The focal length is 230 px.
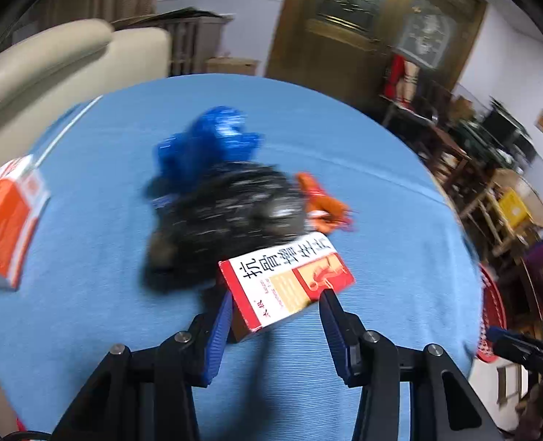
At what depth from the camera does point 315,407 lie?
0.12 metres

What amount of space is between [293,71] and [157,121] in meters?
2.44

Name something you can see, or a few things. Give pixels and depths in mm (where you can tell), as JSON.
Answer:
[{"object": "black crumpled bag", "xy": [219, 220], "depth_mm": 137}, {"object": "blue tablecloth", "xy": [305, 376], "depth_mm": 141}, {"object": "red-and-white carton", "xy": [287, 278], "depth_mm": 128}, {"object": "blue crumpled bag", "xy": [204, 147], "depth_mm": 183}, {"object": "orange wrapper", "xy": [324, 205], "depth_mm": 234}, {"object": "orange box", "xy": [7, 220]}]

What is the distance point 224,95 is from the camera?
0.45 m

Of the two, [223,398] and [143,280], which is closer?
[223,398]

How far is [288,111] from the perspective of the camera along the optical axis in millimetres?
444

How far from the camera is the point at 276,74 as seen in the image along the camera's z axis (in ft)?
7.19

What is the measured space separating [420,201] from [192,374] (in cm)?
40.7

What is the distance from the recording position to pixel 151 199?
0.730 ft

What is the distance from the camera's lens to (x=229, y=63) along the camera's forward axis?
1725 mm

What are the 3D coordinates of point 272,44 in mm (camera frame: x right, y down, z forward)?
(5, -1903, 1891)

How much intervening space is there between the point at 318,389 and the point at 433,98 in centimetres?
308.6

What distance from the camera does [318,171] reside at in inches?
12.27

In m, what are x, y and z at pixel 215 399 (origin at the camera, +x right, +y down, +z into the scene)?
(-0.040, 0.125, 0.118)

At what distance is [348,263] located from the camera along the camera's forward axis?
8.56 inches

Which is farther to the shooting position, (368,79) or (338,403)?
(368,79)

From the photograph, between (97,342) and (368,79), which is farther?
(368,79)

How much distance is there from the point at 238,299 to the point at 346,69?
2768 millimetres
